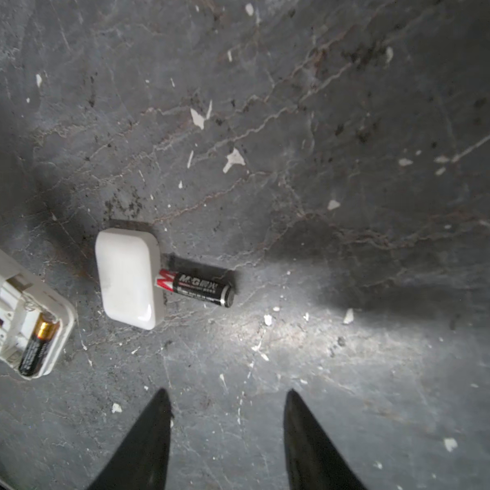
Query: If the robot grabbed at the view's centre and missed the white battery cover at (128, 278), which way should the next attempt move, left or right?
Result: Left.
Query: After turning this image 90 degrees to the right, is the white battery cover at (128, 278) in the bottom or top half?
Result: Top.
